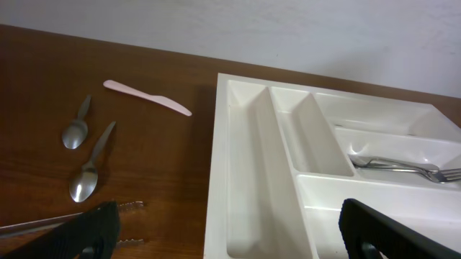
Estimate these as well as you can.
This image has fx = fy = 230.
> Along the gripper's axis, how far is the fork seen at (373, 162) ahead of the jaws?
The fork seen at (373, 162) lies ahead of the gripper tips, along the gripper axis, by 24.3 cm.
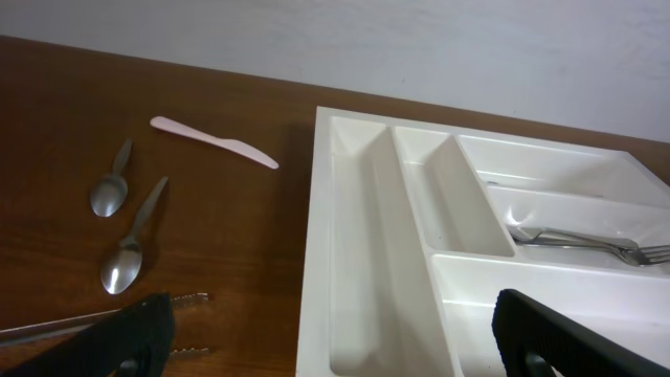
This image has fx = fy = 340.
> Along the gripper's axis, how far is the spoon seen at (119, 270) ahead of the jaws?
The spoon seen at (119, 270) lies ahead of the gripper tips, along the gripper axis, by 12.7 cm.
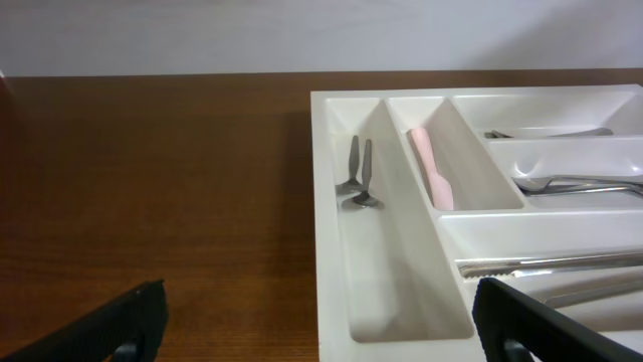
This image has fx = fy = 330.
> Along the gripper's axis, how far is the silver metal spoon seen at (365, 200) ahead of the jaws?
The silver metal spoon seen at (365, 200) lies ahead of the gripper tips, along the gripper axis, by 21.9 cm.
